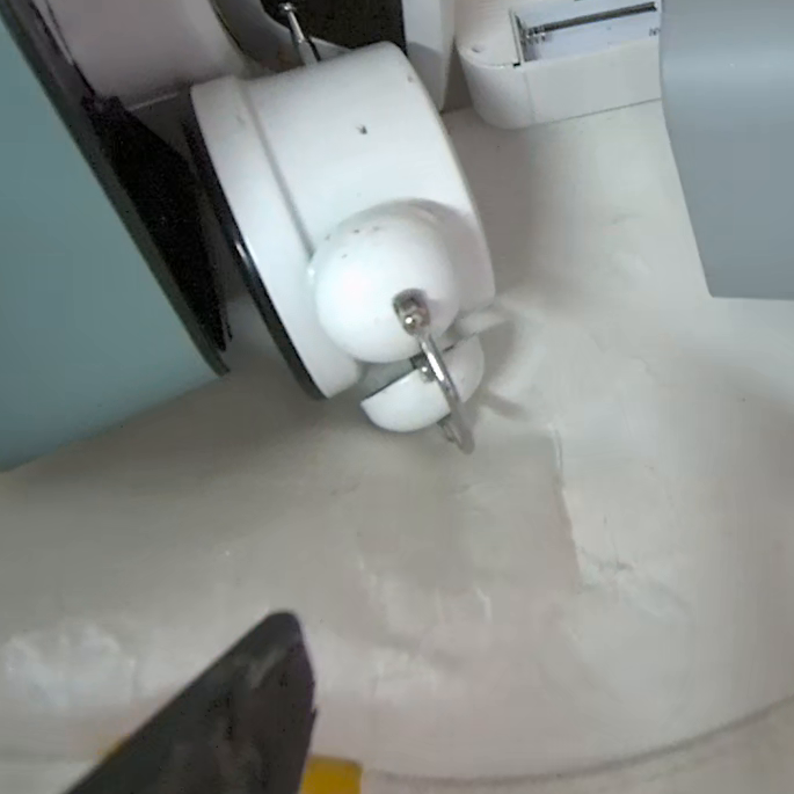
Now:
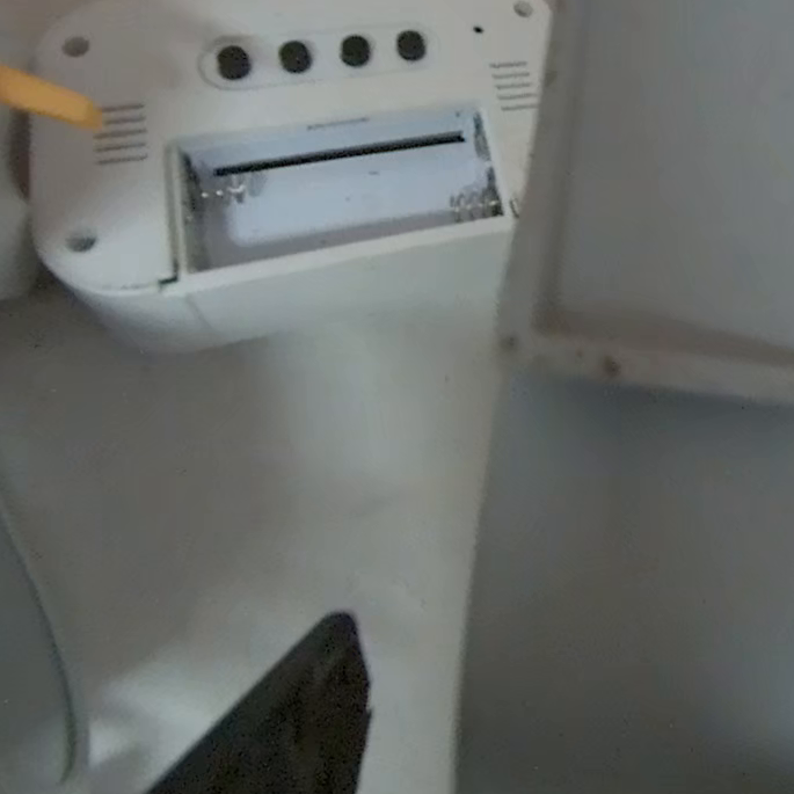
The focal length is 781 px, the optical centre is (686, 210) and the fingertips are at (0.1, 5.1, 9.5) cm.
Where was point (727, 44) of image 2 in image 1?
out of view
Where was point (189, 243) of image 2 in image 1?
[522, 55]
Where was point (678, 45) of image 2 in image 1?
out of view
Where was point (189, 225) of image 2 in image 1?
[521, 49]
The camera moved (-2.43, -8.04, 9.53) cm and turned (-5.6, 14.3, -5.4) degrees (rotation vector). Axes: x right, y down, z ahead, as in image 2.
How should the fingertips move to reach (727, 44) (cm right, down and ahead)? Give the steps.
Match in image 1: out of view, so can't triangulate
Depth ≈ 7.9 cm
Right of the camera = (x − centre x) × depth ÷ focal length = (727 − 686) × 7.9 ÷ 781 = 0.4 cm
Down from the camera = (y − centre y) × depth ÷ focal length = (44 − 210) × 7.9 ÷ 781 = -1.7 cm
Offset = (right, down, depth) − fingertips = (0.4, -1.7, 7.9) − (0.1, 5.1, 9.5) = (0.3, -6.8, -1.6) cm
Between the fingers? no
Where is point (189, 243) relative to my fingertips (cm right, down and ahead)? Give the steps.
Match in image 1: (522, 55)
Lens distortion: small
With the camera's turn undone = (522, 55) rotated by (5.6, -14.3, 5.4) degrees = (316, -71)
Shift in y = -71 − 243 = -314 px
Pixels from centre = -71 − 210 = -281 px
Depth = (focal length × move down − pixels from centre × move ahead) ÷ shift = (781 × (-8.04) − (-281) × 9.53) ÷ (-314) = (-6279.24 − (-2677.93)) ÷ (-314) = -3601.31 ÷ (-314) = 11.5 cm
Right of the camera = (x − centre x) × depth ÷ focal length = (189 − 686) × 11.5 ÷ 781 = -7.3 cm
Down from the camera = (y − centre y) × depth ÷ focal length = (243 − 210) × 11.5 ÷ 781 = 0.5 cm
Offset = (right, down, depth) − fingertips = (-7.3, 0.5, 11.5) − (0.1, 5.1, 9.5) = (-7.4, -4.6, 2.0) cm
Between the fingers? no
